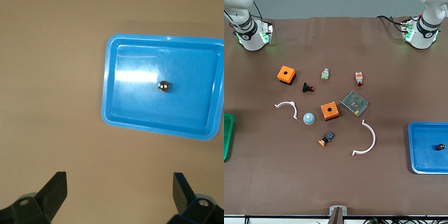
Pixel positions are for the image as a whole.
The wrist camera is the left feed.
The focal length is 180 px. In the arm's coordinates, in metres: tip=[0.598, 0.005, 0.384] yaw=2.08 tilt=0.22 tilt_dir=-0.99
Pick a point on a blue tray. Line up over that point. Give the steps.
Blue tray: pixel (120, 117)
Going straight down, the gripper lands at: (156, 120)
Error right in the image ≈ -0.113 m
Error up in the image ≈ 0.011 m
Image right, in the arm's axes = (cos(yaw), sin(yaw)) = (cos(2.08), sin(2.08)) = (-0.487, 0.873)
Image up, in the arm's axes = (-sin(yaw), cos(yaw)) = (-0.873, -0.487)
Move = error right × image right + error up × image up = -0.113 × (-0.487, 0.873) + 0.011 × (-0.873, -0.487) = (0.045, -0.104) m
New position = tip + move = (0.598, 0.005) + (0.045, -0.104) = (0.643, -0.099) m
Length of the move = √(0.045² + (-0.104)²) = 0.113 m
Lined up before the move (within 0.02 m)? 0.113 ≥ 0.02, so no
